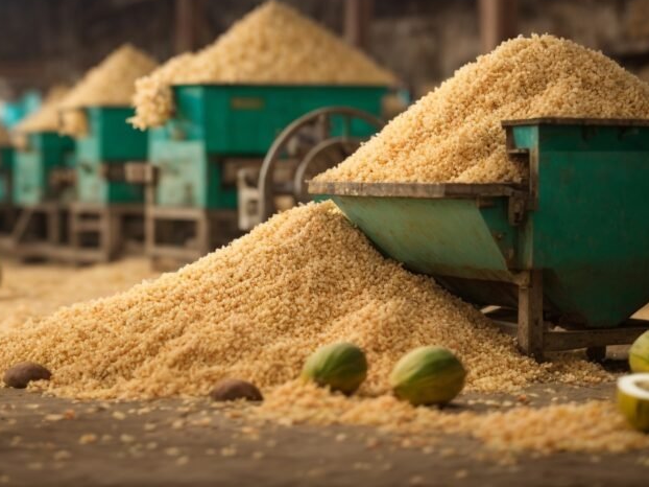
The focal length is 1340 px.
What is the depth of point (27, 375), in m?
6.555
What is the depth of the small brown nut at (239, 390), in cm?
599.6
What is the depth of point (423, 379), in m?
5.777
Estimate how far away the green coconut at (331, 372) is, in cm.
597.3
